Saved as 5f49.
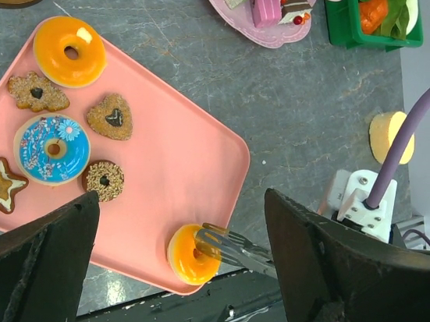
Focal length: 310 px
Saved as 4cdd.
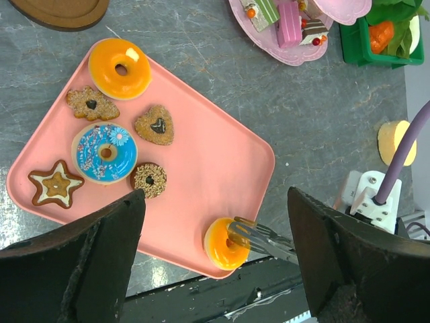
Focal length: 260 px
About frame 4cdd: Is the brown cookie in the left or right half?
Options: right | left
left
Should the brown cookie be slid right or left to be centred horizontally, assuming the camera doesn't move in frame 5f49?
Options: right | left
right
